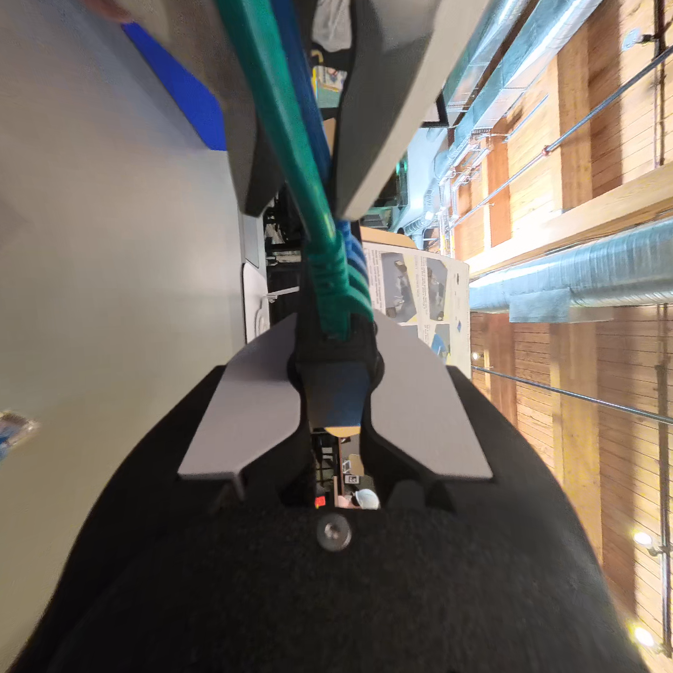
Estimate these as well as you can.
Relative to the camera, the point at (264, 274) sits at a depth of 59 centimetres.
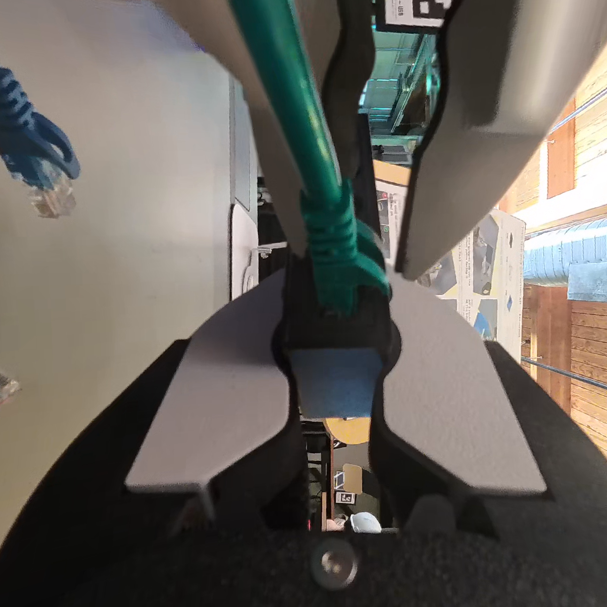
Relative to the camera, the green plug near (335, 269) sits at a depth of 7 centimetres.
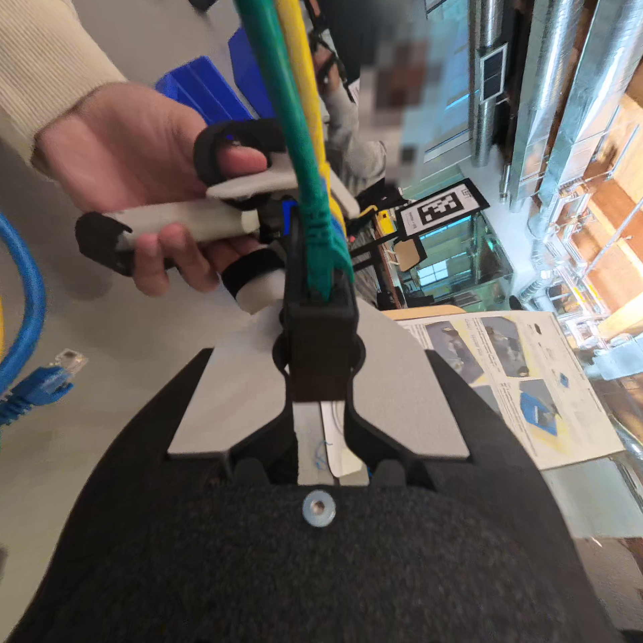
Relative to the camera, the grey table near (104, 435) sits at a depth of 21 centimetres.
